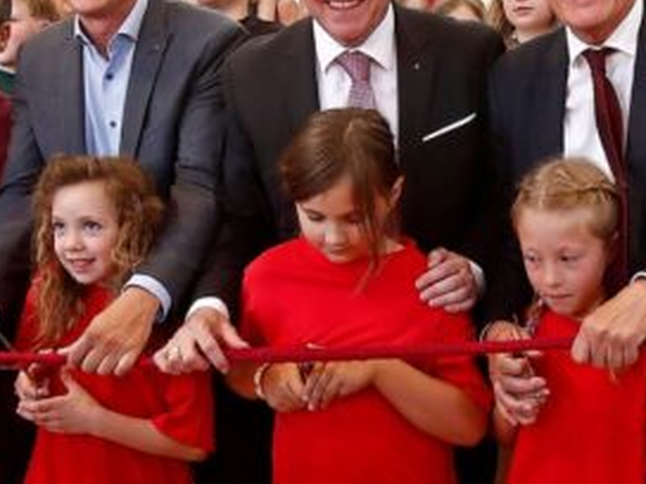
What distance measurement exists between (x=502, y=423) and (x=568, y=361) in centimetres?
18

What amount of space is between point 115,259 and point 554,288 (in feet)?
2.80

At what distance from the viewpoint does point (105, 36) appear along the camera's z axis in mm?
2669

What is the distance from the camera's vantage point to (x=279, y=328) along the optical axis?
2252mm

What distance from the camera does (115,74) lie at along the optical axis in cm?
269

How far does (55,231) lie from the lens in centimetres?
243

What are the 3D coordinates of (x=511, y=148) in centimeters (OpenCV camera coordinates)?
(35, -17, 226)

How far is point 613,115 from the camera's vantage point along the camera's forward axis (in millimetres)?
2139

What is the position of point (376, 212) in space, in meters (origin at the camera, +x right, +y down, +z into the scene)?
(0.09, -0.05, 2.15)

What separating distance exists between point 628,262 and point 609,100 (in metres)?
0.29

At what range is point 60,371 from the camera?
240 centimetres

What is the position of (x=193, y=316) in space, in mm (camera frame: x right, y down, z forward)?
(-220, 130, 2228)

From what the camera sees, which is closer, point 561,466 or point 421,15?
point 561,466

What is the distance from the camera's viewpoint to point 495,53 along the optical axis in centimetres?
242

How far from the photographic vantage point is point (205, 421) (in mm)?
2351

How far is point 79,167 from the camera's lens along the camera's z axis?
2.42 metres

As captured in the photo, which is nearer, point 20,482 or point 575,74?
point 575,74

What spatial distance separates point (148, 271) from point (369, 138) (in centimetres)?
49

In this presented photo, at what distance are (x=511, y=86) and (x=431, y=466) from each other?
71cm

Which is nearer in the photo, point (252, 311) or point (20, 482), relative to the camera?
point (252, 311)

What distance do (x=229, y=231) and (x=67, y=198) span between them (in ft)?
0.99
